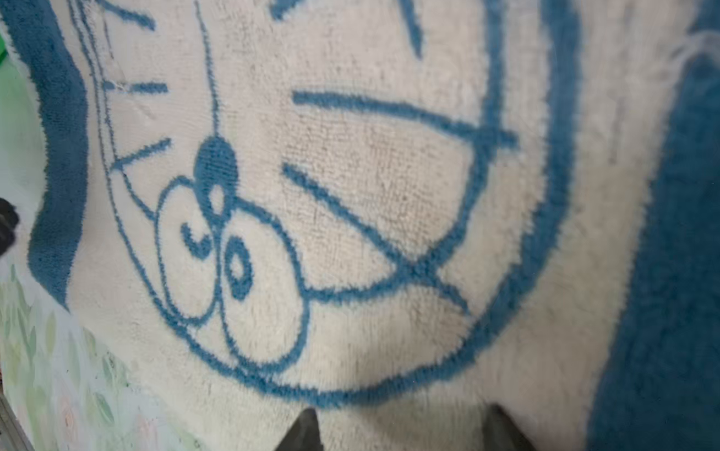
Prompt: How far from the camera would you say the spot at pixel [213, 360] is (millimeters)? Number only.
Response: 158

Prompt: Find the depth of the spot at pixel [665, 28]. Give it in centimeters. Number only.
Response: 5.5

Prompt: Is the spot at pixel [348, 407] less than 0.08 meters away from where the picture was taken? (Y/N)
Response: N.

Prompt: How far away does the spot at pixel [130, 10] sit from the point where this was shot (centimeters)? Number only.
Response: 15.4

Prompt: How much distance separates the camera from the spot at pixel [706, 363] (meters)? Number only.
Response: 0.058

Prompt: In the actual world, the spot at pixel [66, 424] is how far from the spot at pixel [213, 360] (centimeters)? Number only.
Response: 33.3

